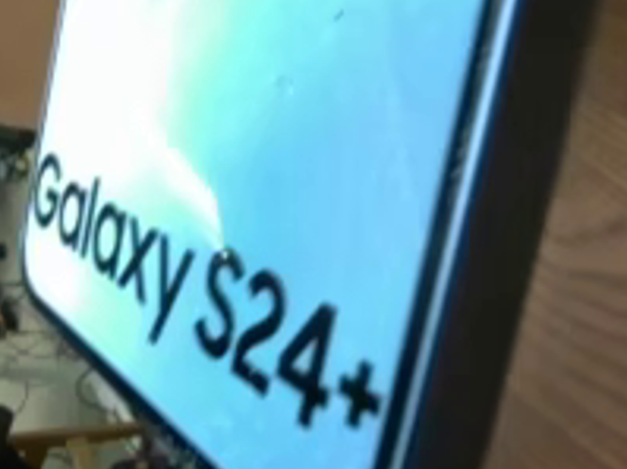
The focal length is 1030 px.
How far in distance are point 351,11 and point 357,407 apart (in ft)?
0.087

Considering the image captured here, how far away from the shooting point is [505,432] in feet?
1.307

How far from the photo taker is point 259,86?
0.079 meters

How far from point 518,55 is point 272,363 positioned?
28 mm

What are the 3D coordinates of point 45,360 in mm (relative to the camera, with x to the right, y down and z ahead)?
(-841, 395, 3125)

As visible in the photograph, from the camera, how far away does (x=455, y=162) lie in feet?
0.201

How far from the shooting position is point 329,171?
0.071m

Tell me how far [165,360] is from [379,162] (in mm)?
31

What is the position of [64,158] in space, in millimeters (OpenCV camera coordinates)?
(-28, -9, 112)

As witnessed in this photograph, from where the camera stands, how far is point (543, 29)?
0.196ft

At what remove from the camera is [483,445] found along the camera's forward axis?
0.066 metres

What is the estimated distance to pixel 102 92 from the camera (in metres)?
0.105

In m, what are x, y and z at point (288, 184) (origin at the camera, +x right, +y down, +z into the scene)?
(-0.002, -0.004, 0.075)

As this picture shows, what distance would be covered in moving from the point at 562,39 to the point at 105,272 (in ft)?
0.177

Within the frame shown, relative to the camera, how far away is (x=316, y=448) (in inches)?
2.74

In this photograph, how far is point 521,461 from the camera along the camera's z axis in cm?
38.9
